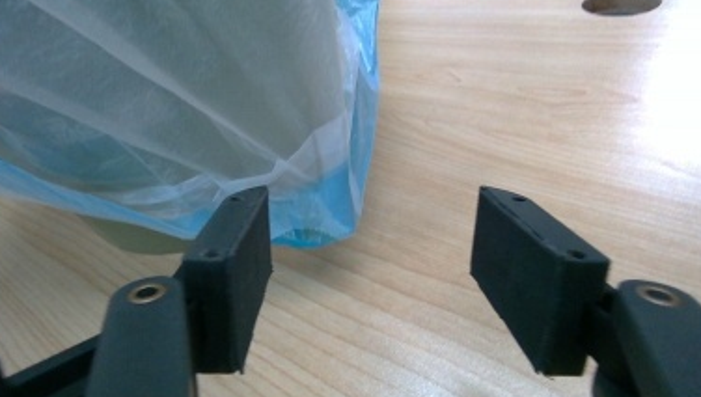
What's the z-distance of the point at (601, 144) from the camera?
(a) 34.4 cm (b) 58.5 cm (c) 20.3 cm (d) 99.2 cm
c
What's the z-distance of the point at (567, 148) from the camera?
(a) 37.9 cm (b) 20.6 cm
b
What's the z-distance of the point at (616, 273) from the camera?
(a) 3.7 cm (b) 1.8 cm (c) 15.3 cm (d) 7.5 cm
c
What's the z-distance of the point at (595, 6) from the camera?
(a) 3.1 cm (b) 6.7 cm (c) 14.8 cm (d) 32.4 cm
d
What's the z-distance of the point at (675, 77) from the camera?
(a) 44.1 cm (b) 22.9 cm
b
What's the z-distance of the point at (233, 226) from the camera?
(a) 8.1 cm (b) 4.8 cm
a
